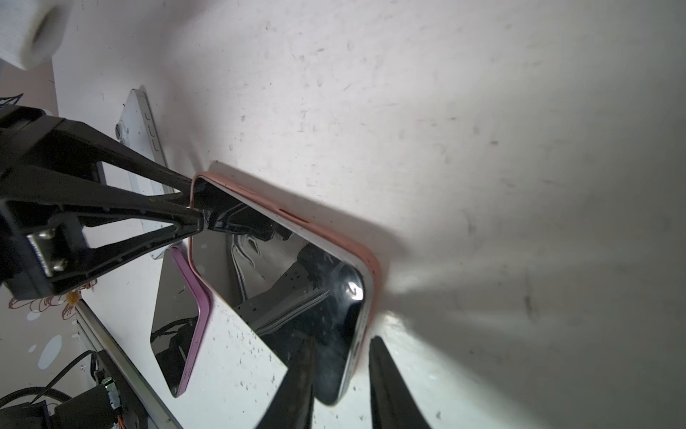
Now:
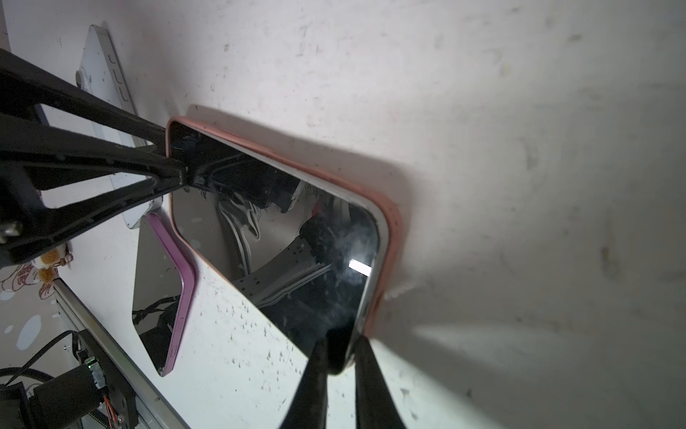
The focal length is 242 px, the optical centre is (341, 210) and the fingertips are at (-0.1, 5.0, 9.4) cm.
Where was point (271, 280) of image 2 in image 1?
[267, 307]
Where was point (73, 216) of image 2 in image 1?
[107, 255]
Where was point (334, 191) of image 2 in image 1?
[324, 247]
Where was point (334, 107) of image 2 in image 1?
[327, 173]
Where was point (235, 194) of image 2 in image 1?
[245, 232]
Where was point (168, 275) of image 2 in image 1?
[180, 297]
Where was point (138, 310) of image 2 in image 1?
[153, 332]
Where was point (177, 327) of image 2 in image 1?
[191, 350]
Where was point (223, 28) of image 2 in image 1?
[241, 103]
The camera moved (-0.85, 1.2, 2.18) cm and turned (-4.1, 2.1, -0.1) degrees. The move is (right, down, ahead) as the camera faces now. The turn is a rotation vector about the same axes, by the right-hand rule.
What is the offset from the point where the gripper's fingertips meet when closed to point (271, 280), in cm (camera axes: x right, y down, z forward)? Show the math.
In image 1: (267, 307)
Lens distortion: small, but non-square pixels can throw off triangulation
Depth by eye ≈ 11.5 cm
Right of the camera ≈ -3.4 cm
Down from the camera ≈ 3.1 cm
Offset = (right, down, depth) - fingertips = (-3.4, 3.1, 11.5) - (-0.1, 5.0, 9.4) = (-3.3, -1.9, 2.1) cm
Would closing now pinch that exact spot? no
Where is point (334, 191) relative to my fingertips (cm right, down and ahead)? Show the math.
In image 1: (324, 247)
Lens distortion: small, but non-square pixels can throw off triangulation
Depth by eye ≈ 8.7 cm
Right of the camera = (x - centre x) × depth / focal length = (334 - 341) × 8.7 / 242 = -0.3 cm
Down from the camera = (y - centre y) × depth / focal length = (191 - 210) × 8.7 / 242 = -0.7 cm
Offset = (right, down, depth) - fingertips = (-0.3, -0.7, 8.7) - (-0.1, 5.0, 9.4) = (-0.2, -5.7, -0.7) cm
Would closing now pinch that exact spot? no
